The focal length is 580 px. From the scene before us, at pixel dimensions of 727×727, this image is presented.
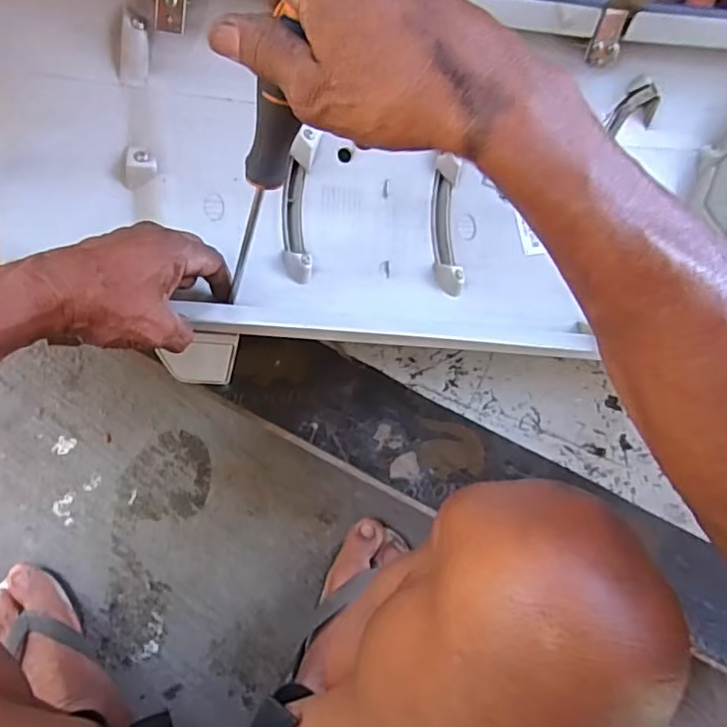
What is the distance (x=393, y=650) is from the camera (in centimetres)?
30.6

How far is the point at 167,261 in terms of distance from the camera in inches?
13.43

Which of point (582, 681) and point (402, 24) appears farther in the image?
point (582, 681)

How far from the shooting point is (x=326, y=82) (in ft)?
0.759

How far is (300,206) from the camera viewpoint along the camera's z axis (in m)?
0.469

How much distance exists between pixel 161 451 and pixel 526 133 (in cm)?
48.8

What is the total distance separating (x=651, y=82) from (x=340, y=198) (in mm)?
297

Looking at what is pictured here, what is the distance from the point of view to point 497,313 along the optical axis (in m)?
0.494

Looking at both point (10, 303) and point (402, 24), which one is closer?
point (402, 24)

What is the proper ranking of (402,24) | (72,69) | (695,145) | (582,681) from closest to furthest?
(402,24) < (582,681) < (72,69) < (695,145)

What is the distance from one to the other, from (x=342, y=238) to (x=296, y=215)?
0.042 metres

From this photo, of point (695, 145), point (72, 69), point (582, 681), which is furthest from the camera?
point (695, 145)

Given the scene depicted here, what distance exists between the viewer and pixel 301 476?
62.4cm

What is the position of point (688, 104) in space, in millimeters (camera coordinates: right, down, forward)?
(284, -235, 557)

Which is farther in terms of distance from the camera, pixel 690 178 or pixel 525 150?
pixel 690 178

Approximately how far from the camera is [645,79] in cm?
53.7

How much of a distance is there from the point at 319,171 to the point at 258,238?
0.257 feet

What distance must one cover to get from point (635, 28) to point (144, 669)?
0.738 metres

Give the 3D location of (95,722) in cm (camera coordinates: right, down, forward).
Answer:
(-19.3, 25.3, 41.5)

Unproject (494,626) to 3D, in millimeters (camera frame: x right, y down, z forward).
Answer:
(50, 105, 262)

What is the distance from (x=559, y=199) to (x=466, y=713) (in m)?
0.214

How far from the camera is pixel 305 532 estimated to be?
2.048ft

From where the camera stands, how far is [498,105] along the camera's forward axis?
0.220 metres
